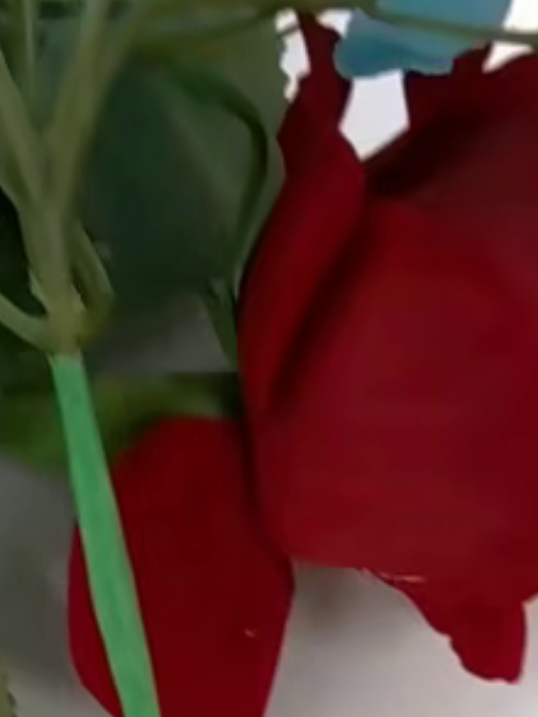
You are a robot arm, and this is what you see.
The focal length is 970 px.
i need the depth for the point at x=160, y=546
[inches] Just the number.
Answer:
4.8
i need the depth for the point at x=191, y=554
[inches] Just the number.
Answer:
4.8
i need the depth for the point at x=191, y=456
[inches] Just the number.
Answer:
4.9
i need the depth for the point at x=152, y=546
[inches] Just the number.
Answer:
4.8
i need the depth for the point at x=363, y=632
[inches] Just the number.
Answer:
6.0
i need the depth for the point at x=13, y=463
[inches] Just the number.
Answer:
5.8
